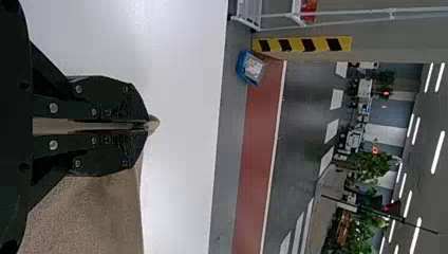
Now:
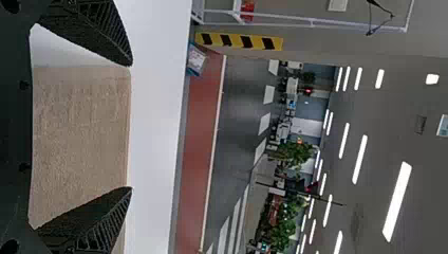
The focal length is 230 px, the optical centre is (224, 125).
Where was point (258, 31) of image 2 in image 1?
[321, 32]
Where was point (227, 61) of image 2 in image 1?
[287, 67]
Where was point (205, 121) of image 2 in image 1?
[264, 130]
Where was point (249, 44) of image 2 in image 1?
[312, 47]
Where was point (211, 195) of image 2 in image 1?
[271, 207]
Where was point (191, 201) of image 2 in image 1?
[249, 213]
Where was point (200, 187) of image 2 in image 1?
[258, 199]
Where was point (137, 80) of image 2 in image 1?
[156, 108]
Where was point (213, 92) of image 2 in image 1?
[273, 100]
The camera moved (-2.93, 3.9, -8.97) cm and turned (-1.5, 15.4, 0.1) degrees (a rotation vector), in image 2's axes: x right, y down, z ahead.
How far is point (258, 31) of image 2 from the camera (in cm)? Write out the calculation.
In image 1: (321, 32)
Lens distortion: small
Corrected for the turn = (321, 32) rotated by (1.5, -15.4, -0.1) degrees = (255, 32)
Disparity in x = 255 − 258 = -3 px, too small to triangulate
Depth ≈ 189.9 cm
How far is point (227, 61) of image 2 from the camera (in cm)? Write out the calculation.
In image 1: (287, 67)
Lens distortion: small
Corrected for the turn = (287, 67) rotated by (1.5, -15.4, -0.1) degrees = (224, 63)
Disparity in x = 224 − 227 = -3 px, too small to triangulate
Depth ≈ 318.7 cm
